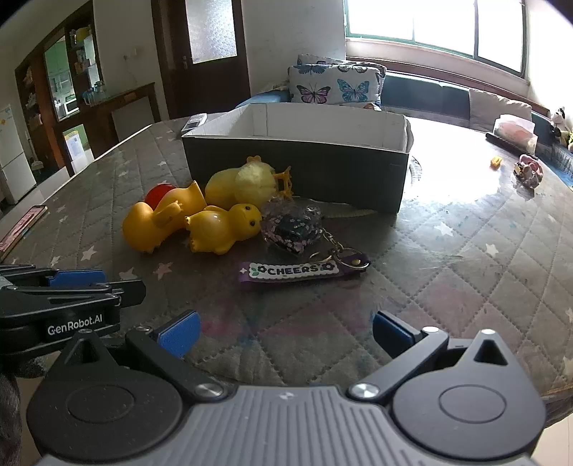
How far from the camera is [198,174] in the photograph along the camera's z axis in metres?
0.34

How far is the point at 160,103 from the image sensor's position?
2.11 metres

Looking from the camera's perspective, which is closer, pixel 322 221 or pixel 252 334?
pixel 252 334

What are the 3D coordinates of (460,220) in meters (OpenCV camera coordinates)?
(0.202, -0.032, 0.259)

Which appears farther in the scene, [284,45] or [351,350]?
[284,45]

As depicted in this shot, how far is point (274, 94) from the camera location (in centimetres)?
147.9

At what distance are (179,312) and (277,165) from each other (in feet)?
0.60

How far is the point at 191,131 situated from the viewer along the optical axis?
12.86 inches

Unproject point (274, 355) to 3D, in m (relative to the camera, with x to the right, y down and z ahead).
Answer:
(-0.007, 0.071, 0.167)

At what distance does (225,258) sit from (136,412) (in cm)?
20.0

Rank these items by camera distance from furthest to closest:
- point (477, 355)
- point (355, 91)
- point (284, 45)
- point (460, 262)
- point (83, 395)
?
point (284, 45), point (355, 91), point (460, 262), point (477, 355), point (83, 395)

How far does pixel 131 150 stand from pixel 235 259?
1.721ft

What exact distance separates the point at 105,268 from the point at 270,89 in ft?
5.95

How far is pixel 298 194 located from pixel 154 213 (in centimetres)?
16.0

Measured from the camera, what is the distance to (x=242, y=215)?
23.3 centimetres

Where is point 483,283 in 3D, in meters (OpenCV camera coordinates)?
(0.179, 0.032, 0.191)

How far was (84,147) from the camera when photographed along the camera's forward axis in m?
3.03

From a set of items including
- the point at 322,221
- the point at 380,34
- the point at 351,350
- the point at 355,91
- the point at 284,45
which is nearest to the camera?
the point at 351,350

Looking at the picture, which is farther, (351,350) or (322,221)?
(322,221)

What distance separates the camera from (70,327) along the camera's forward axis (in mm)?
89

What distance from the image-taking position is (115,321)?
11.7 cm

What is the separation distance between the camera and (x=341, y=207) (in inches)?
11.30

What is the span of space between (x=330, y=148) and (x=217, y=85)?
7.843 ft
